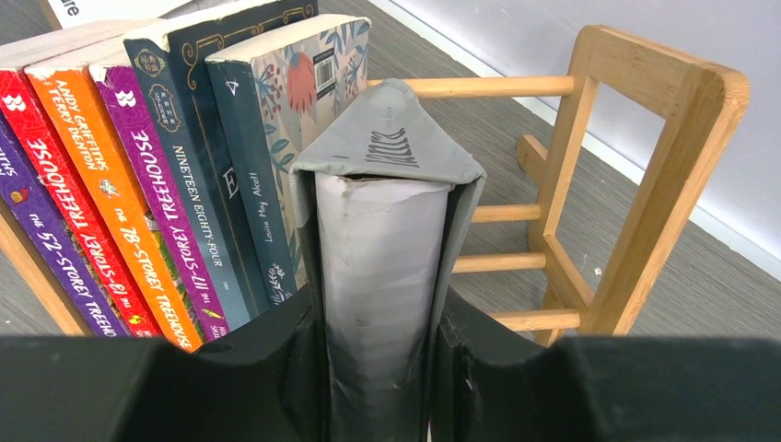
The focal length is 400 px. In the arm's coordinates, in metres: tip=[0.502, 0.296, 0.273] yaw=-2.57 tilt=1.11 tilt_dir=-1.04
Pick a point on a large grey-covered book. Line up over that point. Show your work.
Large grey-covered book: at (386, 180)
Where the gripper would land: (377, 274)
Offset right in the picture ≈ -0.003 m
Offset up in the picture ≈ 0.009 m
Picture right, in the arm's axes = (cos(yaw), sin(yaw)) = (cos(-2.57), sin(-2.57)) = (-0.841, -0.541)
Picture up, in the arm's axes = (-sin(yaw), cos(yaw)) = (0.541, -0.841)
Move = offset right × picture right + offset up × picture up = -0.003 × (-0.841, -0.541) + 0.009 × (0.541, -0.841) = (0.007, -0.006) m
Target = tip + move = (0.502, 0.296) + (0.007, -0.006) = (0.509, 0.290) m
Distance to move = √(0.007² + (-0.006)²) = 0.009 m
Lined up to begin with (within 0.02 m)? 0.009 < 0.02, so yes
